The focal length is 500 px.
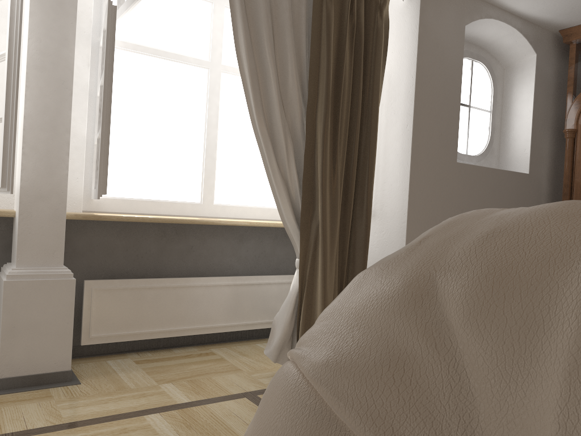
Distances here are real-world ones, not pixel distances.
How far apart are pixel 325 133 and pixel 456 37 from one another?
1.18 m

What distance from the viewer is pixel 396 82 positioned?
3047 mm

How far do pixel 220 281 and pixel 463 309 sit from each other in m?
2.85

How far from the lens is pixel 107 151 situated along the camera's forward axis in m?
2.31

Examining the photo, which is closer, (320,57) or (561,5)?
(320,57)

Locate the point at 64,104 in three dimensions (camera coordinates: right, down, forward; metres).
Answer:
(-1.07, -0.54, 2.37)

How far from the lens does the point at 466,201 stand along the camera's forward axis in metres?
3.22

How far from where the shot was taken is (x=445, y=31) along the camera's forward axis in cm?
304

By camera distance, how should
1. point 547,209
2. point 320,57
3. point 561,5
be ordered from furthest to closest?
point 561,5
point 320,57
point 547,209

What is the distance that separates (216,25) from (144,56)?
1.76 feet

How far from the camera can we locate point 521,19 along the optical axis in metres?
3.47

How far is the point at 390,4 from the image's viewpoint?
3119 mm

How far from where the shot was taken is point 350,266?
2853 mm

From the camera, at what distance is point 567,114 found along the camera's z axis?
11.8 feet

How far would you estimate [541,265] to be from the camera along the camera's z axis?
14.6 inches

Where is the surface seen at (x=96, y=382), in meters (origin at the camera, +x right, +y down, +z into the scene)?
(-0.93, 0.79, 2.42)

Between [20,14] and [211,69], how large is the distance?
1.35 metres

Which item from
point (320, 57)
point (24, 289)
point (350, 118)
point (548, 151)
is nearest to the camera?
point (24, 289)

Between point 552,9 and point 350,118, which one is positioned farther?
point 552,9

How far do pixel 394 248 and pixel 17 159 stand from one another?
2.07 meters

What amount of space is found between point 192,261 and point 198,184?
522mm

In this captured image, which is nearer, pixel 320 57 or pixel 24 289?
pixel 24 289

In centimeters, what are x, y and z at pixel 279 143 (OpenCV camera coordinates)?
(-6, -39, 263)
